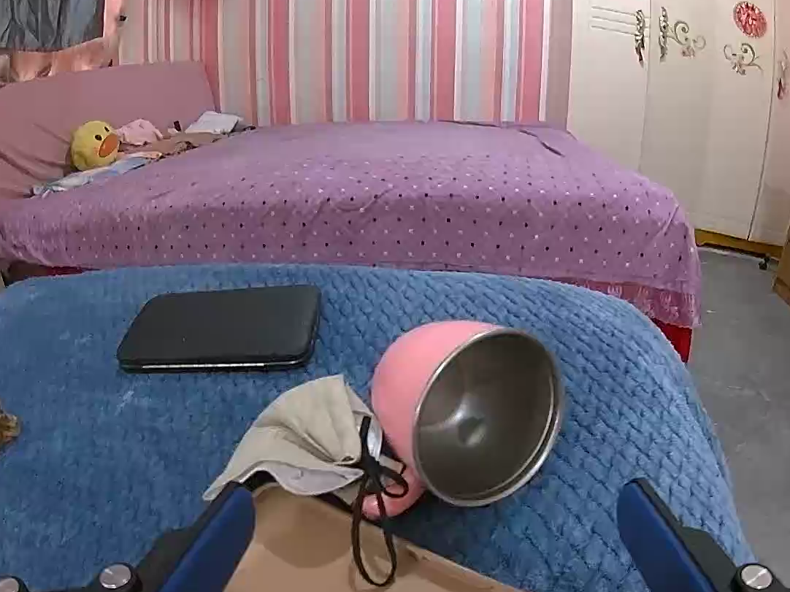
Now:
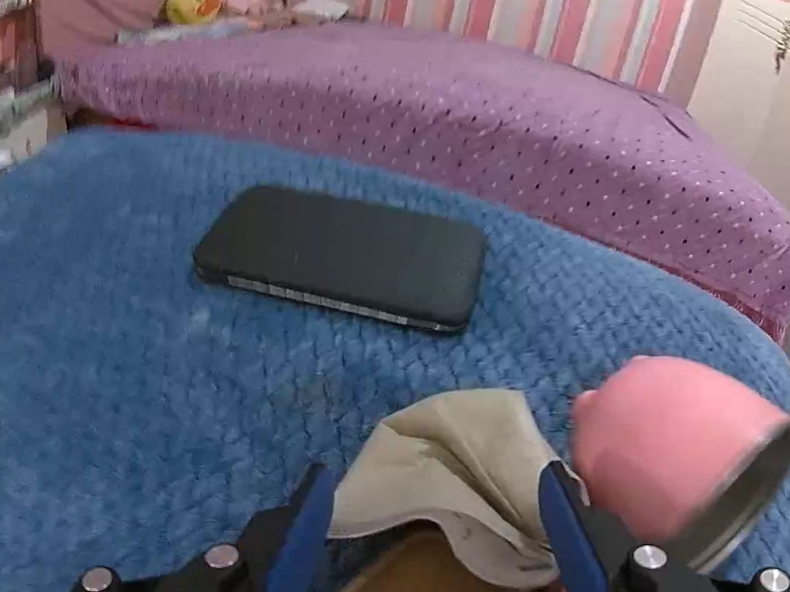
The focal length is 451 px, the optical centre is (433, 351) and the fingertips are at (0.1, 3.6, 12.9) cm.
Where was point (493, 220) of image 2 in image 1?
[333, 278]
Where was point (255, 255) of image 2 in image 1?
[156, 345]
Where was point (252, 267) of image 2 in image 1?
[154, 354]
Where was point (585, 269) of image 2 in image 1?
[407, 293]
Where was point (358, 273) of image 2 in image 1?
[228, 339]
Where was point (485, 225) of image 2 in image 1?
[326, 283]
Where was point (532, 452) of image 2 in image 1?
[341, 411]
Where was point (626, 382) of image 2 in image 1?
[388, 351]
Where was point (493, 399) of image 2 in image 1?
[317, 387]
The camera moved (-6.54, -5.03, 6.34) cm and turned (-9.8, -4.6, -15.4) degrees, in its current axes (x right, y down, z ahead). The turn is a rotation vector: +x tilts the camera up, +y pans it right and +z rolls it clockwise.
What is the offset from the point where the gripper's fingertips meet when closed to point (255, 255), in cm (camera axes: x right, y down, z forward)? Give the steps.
Match in image 1: (156, 345)
Lens distortion: too large to triangulate
Depth ~ 21.9 cm
Right of the camera ~ -9.3 cm
Down from the camera ~ -5.0 cm
Offset = (right, down, depth) - fingertips = (-9.3, -5.0, 21.9) - (0.1, 3.6, 12.9) = (-9.4, -8.6, 9.0) cm
Between the fingers? no
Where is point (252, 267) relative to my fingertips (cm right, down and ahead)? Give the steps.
Match in image 1: (154, 354)
Lens distortion: too large to triangulate
Depth ~ 21.5 cm
Right of the camera ~ -9.2 cm
Down from the camera ~ -4.3 cm
Offset = (right, down, depth) - fingertips = (-9.2, -4.3, 21.5) - (0.1, 3.6, 12.9) = (-9.3, -7.9, 8.6) cm
Between the fingers? no
